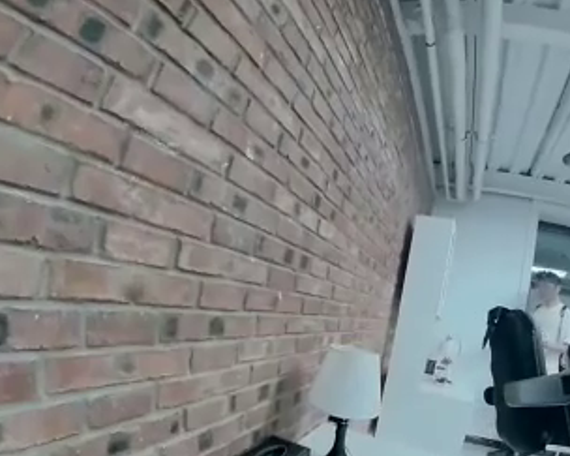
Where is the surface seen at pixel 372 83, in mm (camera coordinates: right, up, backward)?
(305, 587, -1102)

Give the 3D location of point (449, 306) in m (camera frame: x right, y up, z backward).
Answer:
(1.550, -0.701, -2.326)

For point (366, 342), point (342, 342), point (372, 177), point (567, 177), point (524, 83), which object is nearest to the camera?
point (342, 342)

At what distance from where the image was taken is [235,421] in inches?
22.42

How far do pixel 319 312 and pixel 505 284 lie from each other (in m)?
2.345

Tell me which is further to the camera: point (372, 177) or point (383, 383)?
point (383, 383)

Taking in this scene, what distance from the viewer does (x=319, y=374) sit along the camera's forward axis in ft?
2.332

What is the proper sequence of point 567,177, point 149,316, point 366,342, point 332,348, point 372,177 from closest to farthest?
point 149,316
point 332,348
point 372,177
point 366,342
point 567,177

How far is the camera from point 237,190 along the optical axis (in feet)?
1.954

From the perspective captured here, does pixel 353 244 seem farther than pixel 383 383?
No

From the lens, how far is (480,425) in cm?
183.2

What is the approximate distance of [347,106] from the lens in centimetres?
95.5

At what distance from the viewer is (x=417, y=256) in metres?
1.721

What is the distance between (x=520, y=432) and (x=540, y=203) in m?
3.240

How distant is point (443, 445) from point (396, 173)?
1.743 metres

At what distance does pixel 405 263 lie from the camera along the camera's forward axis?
195.6cm

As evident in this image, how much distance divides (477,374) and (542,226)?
76.69 inches

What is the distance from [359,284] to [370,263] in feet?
0.480

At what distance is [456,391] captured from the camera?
1424 mm

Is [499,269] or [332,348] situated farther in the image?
[499,269]

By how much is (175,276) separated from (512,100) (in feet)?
7.883

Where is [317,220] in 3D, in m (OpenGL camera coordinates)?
(0.095, 0.024, -0.867)

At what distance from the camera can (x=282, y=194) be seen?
2.345 ft
